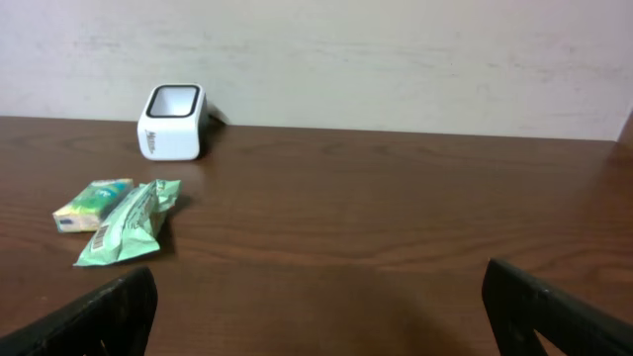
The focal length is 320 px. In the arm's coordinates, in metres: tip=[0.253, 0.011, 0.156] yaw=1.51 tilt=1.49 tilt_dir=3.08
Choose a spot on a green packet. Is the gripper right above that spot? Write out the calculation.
Green packet: at (124, 237)
Where the gripper would land: below the image
Offset right in the image ≈ -0.176 m
Offset up in the image ≈ 0.166 m
Image right, in the arm's axes = (cos(yaw), sin(yaw)) = (cos(1.51), sin(1.51)) = (0.061, 0.998)
Image up, in the arm's axes = (-sin(yaw), cos(yaw)) = (-0.998, 0.061)
Move = offset right × image right + offset up × image up = -0.176 × (0.061, 0.998) + 0.166 × (-0.998, 0.061) = (-0.176, -0.166) m
Target = tip + move = (0.253, 0.011) + (-0.176, -0.166) = (0.077, -0.155) m
Length of the move = √((-0.176)² + (-0.166)²) = 0.242 m
Lined up (within 0.02 m)? 0.242 ≥ 0.02, so no
